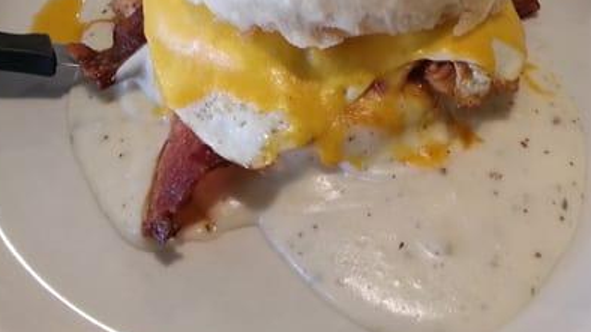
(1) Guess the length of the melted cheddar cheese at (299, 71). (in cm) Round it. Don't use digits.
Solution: eleven centimetres
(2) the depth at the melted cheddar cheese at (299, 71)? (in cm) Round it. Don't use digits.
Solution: thirty-five centimetres
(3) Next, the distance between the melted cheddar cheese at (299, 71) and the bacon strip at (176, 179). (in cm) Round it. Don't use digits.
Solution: five centimetres
